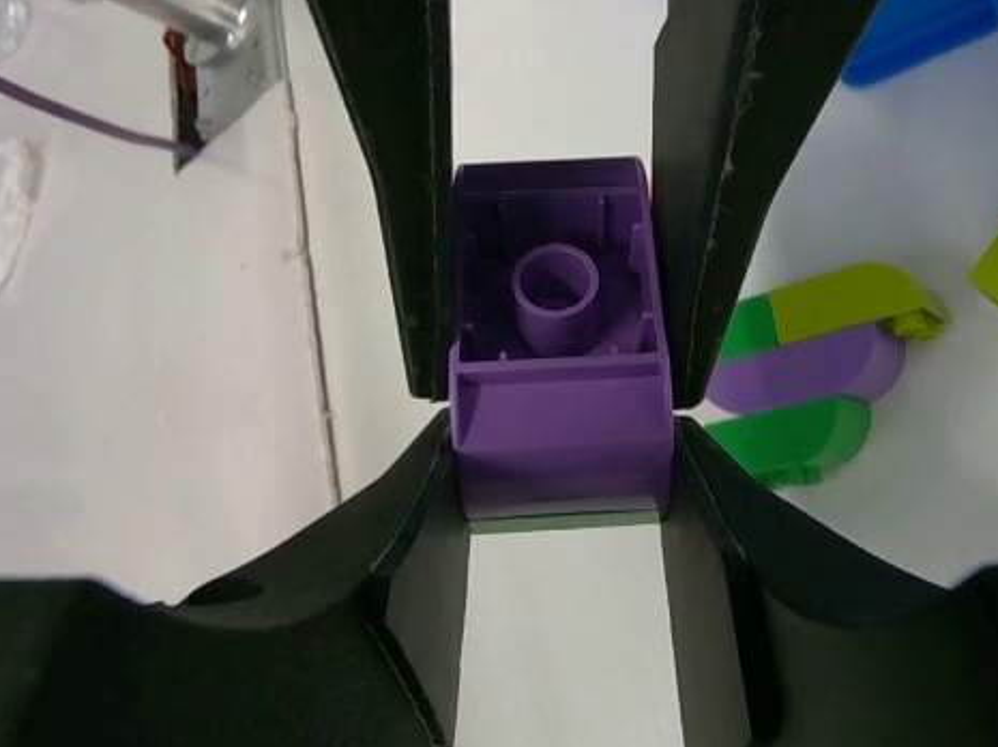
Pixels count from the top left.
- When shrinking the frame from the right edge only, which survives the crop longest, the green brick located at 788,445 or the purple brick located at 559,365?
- the purple brick
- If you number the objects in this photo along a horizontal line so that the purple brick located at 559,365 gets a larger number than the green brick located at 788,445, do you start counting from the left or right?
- right
